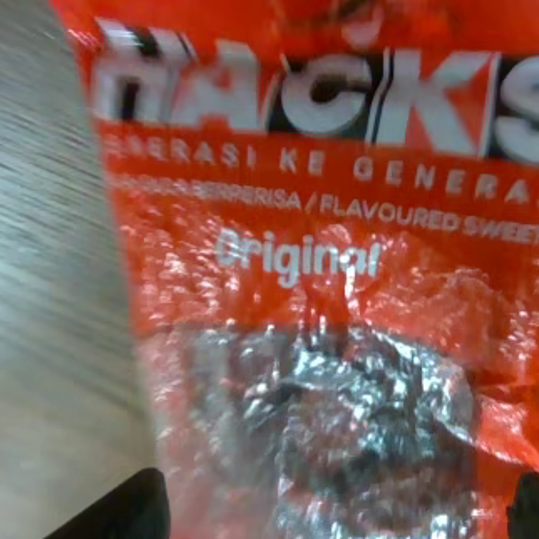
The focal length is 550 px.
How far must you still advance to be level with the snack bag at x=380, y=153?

36 millimetres

